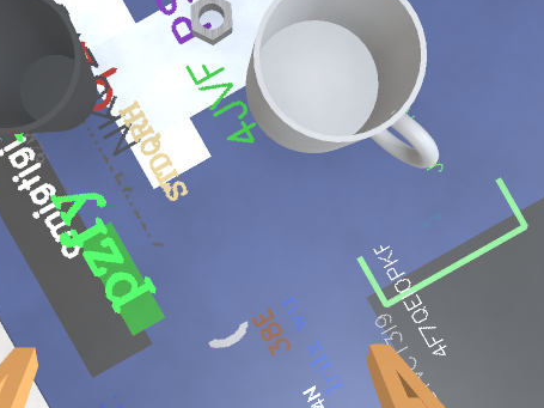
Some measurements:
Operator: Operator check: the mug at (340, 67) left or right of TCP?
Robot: The answer is right.
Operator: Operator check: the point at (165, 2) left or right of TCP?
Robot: The answer is left.
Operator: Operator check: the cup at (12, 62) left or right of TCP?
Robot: The answer is left.
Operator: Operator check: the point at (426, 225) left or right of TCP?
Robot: The answer is right.
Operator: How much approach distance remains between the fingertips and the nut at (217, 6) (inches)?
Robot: Approximately 11.5 in.
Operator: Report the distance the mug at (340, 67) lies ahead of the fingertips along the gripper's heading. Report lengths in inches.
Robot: About 11.0 in, forward only.
